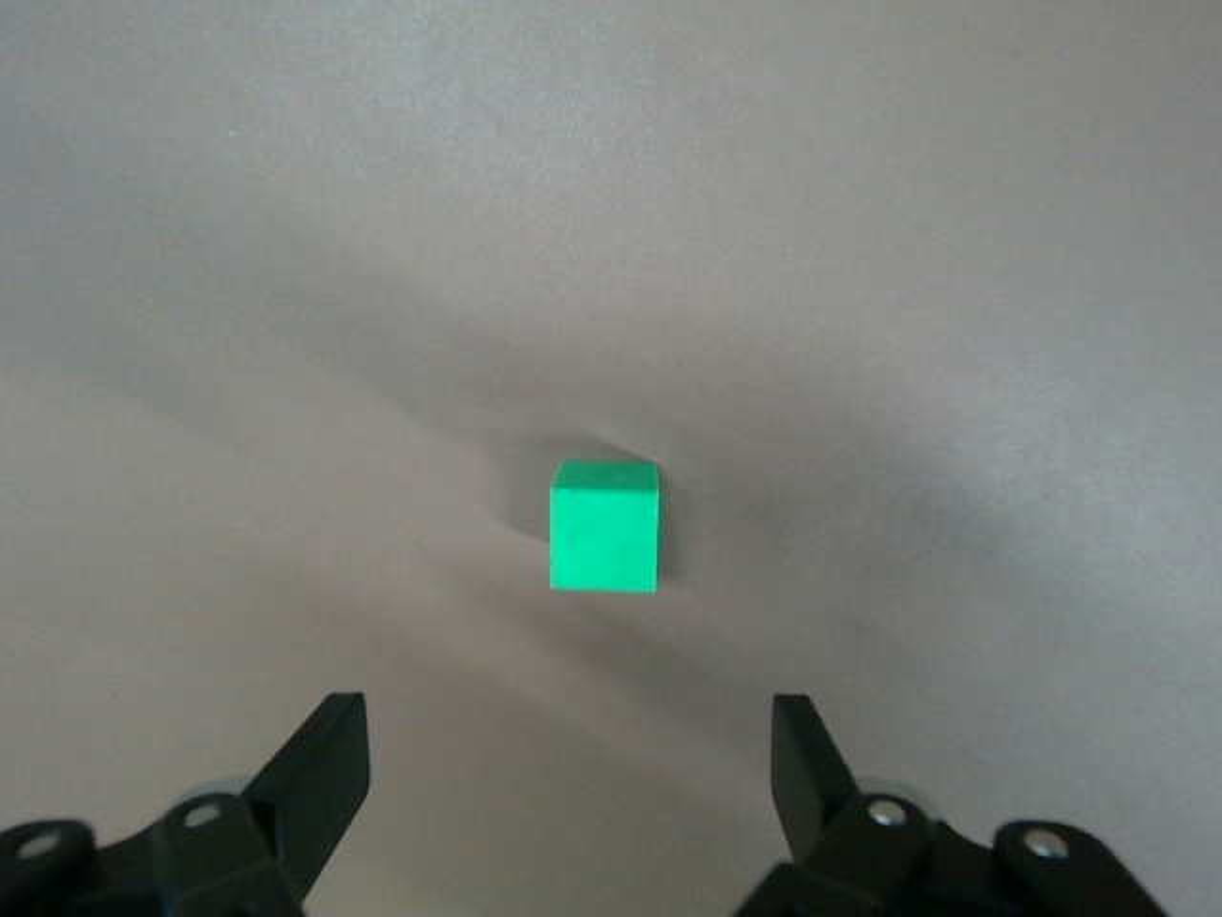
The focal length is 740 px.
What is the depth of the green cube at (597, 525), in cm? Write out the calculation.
Actual size ≈ 3.3 cm
Opposite edges: (548, 524), (658, 527)
Apparent size = √((658 - 548)² + (527 - 524)²) = 110 px
Depth = focal length · actual size / apparent size = 740 · 3.3 / 110 = 22.2 cm
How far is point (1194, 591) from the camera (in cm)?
26.1
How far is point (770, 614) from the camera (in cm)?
27.3
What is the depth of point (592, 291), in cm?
24.5
